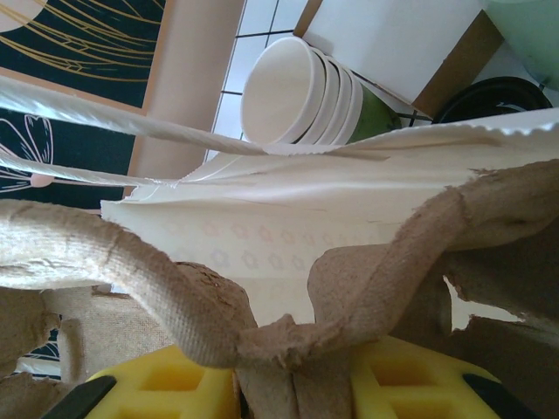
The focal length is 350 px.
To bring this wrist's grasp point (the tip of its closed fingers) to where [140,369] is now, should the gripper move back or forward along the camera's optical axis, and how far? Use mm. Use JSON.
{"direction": "back", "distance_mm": 27}

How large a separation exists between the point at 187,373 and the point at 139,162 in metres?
0.668

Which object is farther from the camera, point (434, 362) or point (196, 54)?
point (196, 54)

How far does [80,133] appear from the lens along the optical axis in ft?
1.964

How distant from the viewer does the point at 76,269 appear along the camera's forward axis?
6.4 centimetres

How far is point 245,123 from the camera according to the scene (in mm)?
293

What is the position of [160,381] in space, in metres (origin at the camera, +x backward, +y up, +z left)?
(-0.068, -0.033, 0.024)

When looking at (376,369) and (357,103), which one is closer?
(376,369)

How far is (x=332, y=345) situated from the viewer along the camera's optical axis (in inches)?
2.36

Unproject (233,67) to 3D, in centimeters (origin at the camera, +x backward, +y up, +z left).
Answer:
(-62.1, 26.3, 8.2)

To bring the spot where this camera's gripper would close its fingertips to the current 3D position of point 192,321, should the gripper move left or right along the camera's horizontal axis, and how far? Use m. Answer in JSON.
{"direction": "left", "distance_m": 0.017}

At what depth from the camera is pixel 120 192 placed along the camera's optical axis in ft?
2.187

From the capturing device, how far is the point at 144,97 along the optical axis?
2.095 ft

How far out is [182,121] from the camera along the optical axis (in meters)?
0.691

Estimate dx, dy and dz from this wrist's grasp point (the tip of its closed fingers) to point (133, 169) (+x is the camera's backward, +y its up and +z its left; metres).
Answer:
(-0.577, 0.119, 0.287)

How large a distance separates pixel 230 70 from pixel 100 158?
0.287 m

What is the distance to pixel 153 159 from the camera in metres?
0.684

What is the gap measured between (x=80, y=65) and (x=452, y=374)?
67.9cm

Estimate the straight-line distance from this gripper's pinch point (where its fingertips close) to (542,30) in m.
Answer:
0.231

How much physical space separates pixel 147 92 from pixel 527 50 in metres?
0.593

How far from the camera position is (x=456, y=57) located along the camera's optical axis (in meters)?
0.278

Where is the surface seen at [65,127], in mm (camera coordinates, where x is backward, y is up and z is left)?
(-582, 147, 364)

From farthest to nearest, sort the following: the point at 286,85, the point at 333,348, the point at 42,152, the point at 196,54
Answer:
the point at 196,54
the point at 42,152
the point at 286,85
the point at 333,348

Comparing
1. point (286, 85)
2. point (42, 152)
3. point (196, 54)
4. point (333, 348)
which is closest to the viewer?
point (333, 348)

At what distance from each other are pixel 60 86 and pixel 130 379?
25.35 inches

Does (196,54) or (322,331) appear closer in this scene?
(322,331)
